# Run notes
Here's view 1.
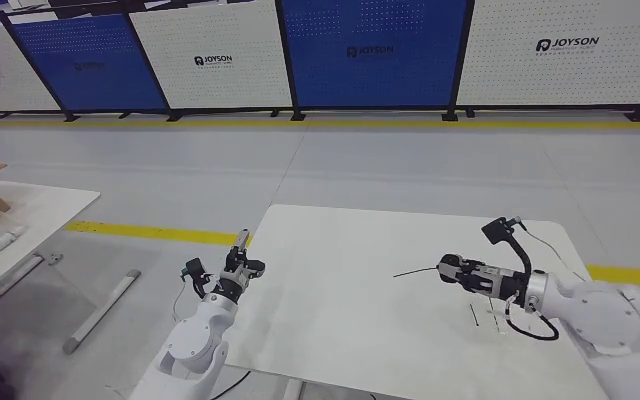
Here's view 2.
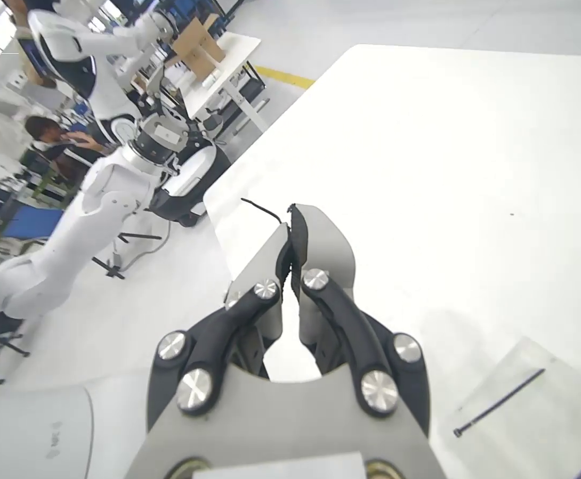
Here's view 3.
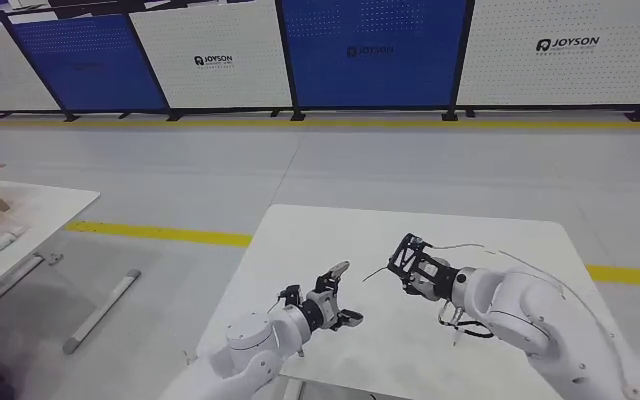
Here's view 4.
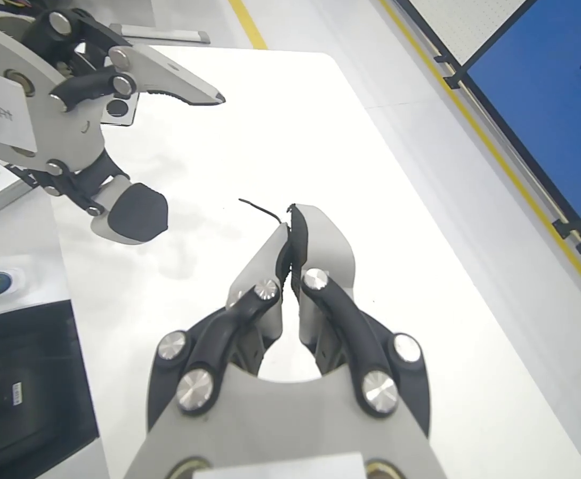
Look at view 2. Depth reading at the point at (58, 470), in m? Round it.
0.3 m.
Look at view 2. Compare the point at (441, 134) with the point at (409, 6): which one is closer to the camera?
The point at (441, 134).
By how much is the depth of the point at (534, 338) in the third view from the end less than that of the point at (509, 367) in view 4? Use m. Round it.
0.2 m.
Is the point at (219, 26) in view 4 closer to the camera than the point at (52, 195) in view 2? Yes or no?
Yes.
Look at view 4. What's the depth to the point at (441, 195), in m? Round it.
1.5 m.
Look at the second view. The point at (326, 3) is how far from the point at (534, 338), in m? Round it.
3.2 m.
